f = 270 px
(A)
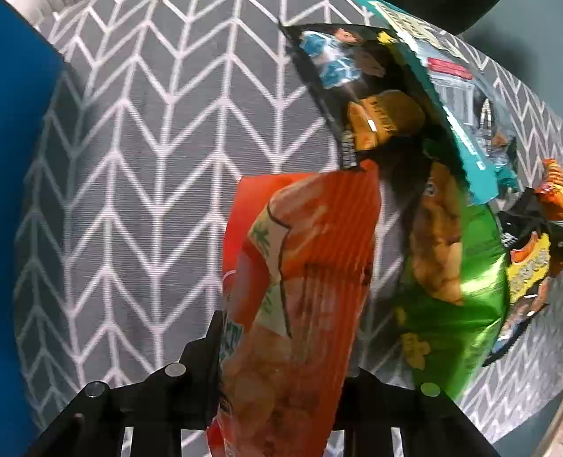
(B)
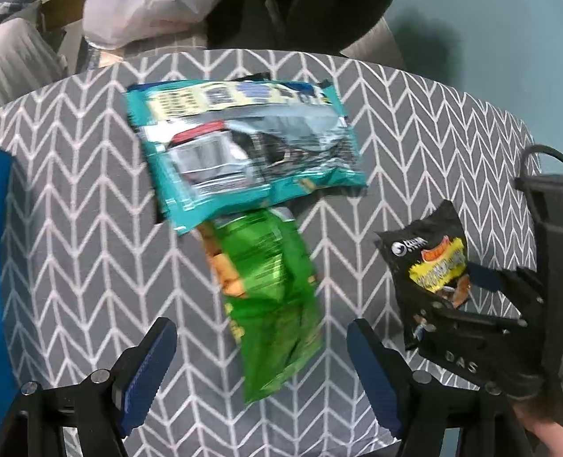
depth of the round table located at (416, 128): 223 millimetres
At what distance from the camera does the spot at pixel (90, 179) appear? 165 millimetres
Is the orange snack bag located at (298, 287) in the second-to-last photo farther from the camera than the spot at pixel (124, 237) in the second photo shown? nope
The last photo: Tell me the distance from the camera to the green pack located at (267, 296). 136 millimetres
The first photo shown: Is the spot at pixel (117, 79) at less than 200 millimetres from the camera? yep
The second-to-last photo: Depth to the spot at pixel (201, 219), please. 109 millimetres
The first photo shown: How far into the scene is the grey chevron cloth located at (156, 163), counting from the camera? 106 millimetres
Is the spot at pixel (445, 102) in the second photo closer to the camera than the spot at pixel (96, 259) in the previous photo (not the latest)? nope
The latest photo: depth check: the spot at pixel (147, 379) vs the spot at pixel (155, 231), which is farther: the spot at pixel (155, 231)
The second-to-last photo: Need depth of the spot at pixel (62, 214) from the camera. 99 millimetres
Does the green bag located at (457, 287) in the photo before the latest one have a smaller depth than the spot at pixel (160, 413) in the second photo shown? yep
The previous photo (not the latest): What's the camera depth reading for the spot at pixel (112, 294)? 102 millimetres
